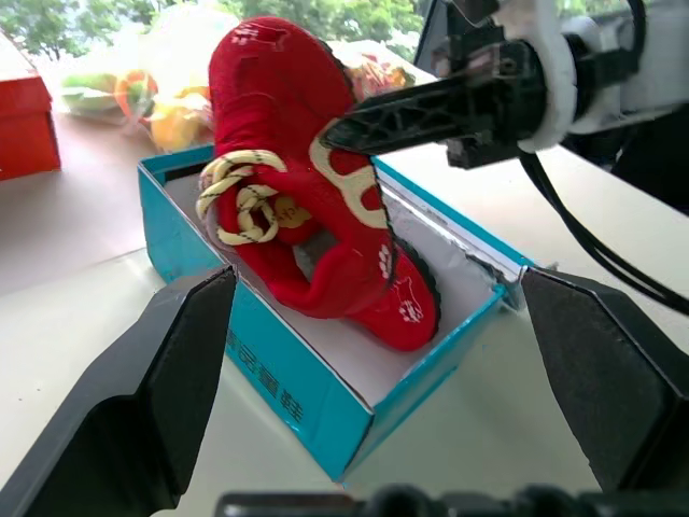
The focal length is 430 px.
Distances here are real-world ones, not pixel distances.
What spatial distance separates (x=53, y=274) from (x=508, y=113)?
0.317m

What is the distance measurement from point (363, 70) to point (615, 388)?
604 millimetres

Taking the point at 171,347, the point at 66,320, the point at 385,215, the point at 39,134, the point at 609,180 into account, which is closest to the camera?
the point at 171,347

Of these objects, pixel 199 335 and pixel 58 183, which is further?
pixel 58 183

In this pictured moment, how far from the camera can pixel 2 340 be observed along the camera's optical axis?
0.861ft

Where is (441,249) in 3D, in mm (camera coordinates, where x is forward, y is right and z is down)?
(294, 67, -8)

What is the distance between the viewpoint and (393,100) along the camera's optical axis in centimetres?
19.5

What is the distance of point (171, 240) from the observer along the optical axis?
271 millimetres

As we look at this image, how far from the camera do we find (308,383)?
0.716 feet

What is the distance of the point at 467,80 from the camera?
0.195 m

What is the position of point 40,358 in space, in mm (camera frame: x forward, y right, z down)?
(260, -189, 60)

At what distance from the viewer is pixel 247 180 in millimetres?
200

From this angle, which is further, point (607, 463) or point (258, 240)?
point (258, 240)

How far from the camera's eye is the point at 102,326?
0.283m

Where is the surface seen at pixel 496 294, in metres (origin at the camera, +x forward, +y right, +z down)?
(0.269, 0.096, 0.021)

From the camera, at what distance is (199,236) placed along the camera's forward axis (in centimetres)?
23.9

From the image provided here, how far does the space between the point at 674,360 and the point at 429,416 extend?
23.9 centimetres

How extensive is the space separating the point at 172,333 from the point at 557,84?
0.197 metres

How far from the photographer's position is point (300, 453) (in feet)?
0.816

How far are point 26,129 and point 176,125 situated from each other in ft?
0.387

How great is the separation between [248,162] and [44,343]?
0.628 ft

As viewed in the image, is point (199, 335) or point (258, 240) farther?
point (258, 240)

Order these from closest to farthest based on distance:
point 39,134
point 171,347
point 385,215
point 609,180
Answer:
point 171,347, point 385,215, point 39,134, point 609,180
